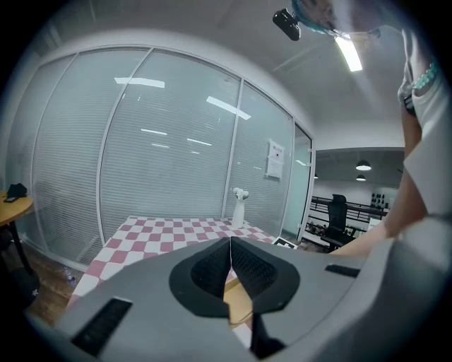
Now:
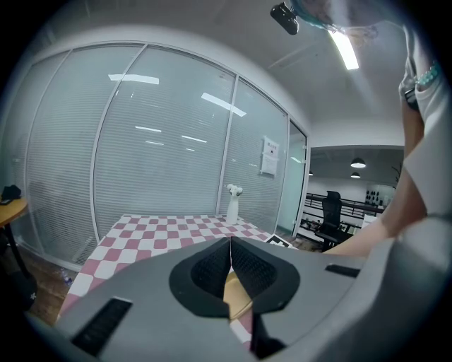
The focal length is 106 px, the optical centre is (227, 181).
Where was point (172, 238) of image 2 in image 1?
[178, 241]
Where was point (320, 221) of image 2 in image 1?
[326, 225]
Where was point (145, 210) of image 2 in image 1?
[151, 212]
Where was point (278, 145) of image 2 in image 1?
[284, 148]
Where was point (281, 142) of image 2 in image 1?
[286, 145]
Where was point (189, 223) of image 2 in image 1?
[195, 226]
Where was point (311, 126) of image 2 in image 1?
[315, 128]
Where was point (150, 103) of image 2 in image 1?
[157, 107]
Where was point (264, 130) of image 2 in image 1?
[269, 133]
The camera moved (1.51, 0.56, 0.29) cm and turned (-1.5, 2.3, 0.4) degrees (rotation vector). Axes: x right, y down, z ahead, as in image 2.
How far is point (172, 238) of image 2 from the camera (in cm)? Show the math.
In image 1: (178, 241)
Lens distortion: too large to triangulate
Depth by eye ≈ 49.8 cm
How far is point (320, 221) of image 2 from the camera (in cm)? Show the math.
In image 1: (326, 225)
Lens distortion: too large to triangulate
Depth by eye ≈ 276.2 cm
